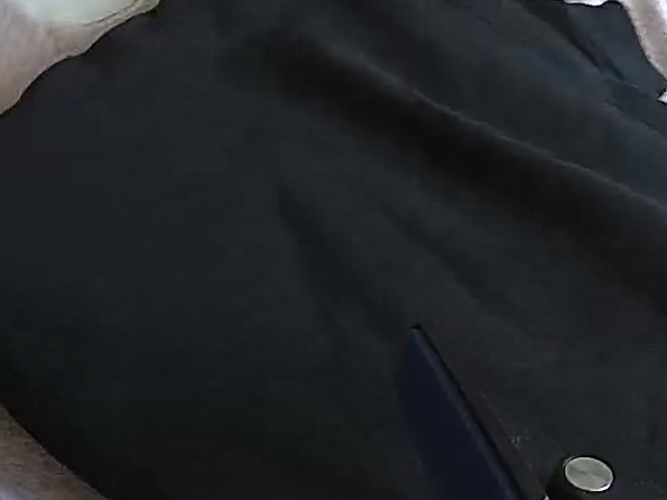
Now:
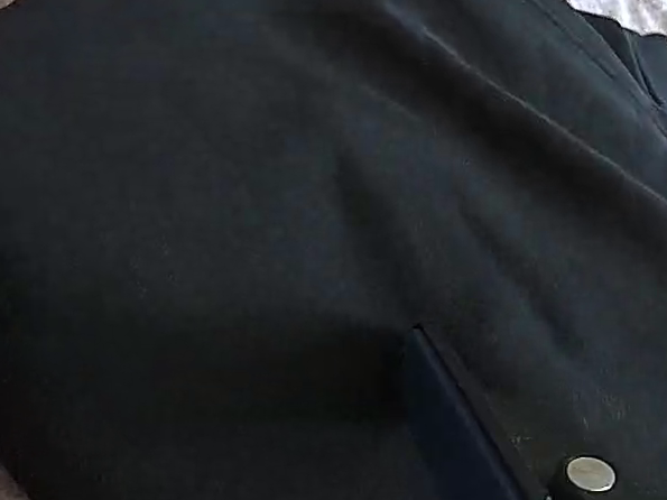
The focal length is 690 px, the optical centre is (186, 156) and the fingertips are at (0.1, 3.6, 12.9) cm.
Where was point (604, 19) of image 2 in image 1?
[554, 2]
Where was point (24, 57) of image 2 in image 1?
[26, 152]
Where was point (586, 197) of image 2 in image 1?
[524, 187]
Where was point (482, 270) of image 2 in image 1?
[437, 265]
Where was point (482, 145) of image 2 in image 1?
[421, 156]
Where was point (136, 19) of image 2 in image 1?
[111, 105]
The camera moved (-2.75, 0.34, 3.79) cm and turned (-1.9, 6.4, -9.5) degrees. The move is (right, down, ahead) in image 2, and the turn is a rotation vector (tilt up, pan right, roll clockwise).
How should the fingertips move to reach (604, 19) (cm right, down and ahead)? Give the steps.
In image 1: (554, 2)
Lens distortion: too large to triangulate
Estimated depth ≈ 21.9 cm
Right of the camera ≈ 15.6 cm
Down from the camera ≈ -5.1 cm
From the fingertips = (right, down, depth) - fingertips = (15.6, -5.1, 21.9) - (0.1, 3.6, 12.9) = (15.5, -8.7, 9.0) cm
Would closing now pinch that exact spot? no
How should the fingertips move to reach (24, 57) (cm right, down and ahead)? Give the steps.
In image 1: (26, 152)
Lens distortion: small
With the camera's turn undone = (26, 152) rotated by (1.9, -6.4, 9.5) degrees = (-53, 95)
Shift in x = -53 - 24 = -77 px
Pixels from centre = -53 - 186 = -239 px
Depth = (focal length · move right - pixels from centre · move ahead) / shift = (690 · (-2.75) - (-239) · 3.79) / (-77) = (-1897.5 - (-905.81)) / (-77) = -991.69 / (-77) = 12.9 cm
Right of the camera = (x - centre x) · depth / focal length = (24 - 186) · 12.9 / 690 = -3.0 cm
Down from the camera = (y - centre y) · depth / focal length = (57 - 156) · 12.9 / 690 = -1.9 cm
From the fingertips = (right, down, depth) - fingertips = (-3.0, -1.9, 12.9) - (0.1, 3.6, 12.9) = (-3.1, -5.5, 0.0) cm
Would closing now pinch that exact spot? no
